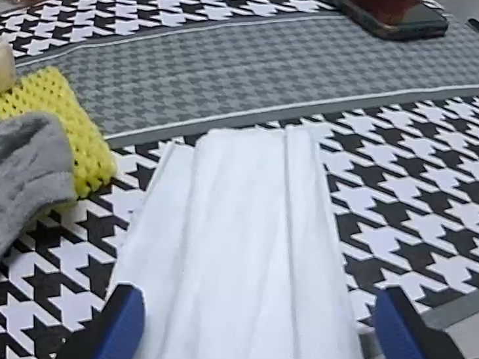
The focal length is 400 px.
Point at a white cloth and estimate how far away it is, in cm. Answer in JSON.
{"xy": [230, 253], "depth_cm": 14.5}
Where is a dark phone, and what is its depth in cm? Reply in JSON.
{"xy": [386, 10], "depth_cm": 28.4}
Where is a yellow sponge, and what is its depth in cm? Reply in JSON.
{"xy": [44, 90], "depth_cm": 20.6}
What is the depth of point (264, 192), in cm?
16.4
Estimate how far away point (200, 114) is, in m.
0.207
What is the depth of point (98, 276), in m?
0.143
